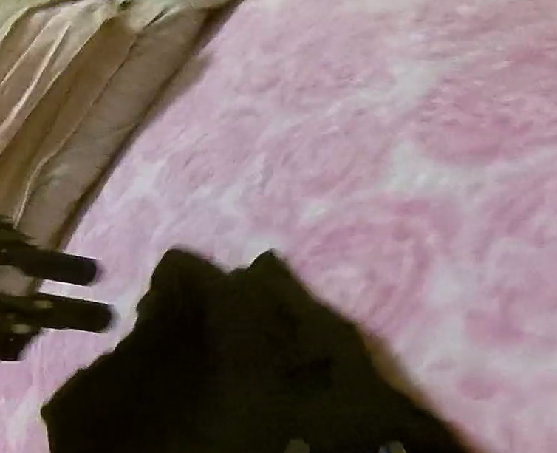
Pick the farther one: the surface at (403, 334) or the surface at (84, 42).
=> The surface at (84, 42).
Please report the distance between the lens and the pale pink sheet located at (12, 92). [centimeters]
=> 52.7 cm.
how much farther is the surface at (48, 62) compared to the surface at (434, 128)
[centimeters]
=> 21.7 cm.
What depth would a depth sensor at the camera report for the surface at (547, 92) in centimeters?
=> 27.9 cm.
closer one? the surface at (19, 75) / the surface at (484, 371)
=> The surface at (484, 371).
